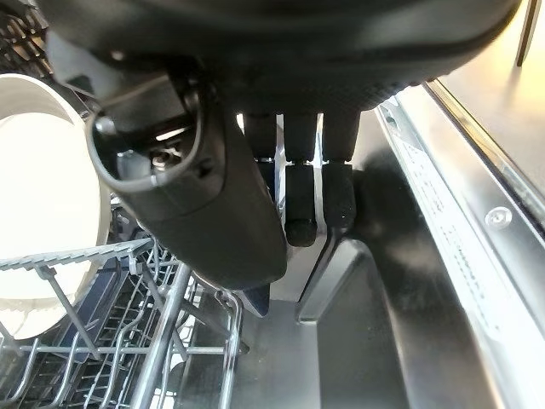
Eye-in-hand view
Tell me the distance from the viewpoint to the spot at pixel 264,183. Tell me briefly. Around 77 mm.
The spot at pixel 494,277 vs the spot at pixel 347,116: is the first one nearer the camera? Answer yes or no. Yes.
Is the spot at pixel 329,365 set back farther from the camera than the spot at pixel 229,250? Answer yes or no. Yes.
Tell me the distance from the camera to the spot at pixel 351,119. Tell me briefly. Roughly 110 mm from the viewpoint.
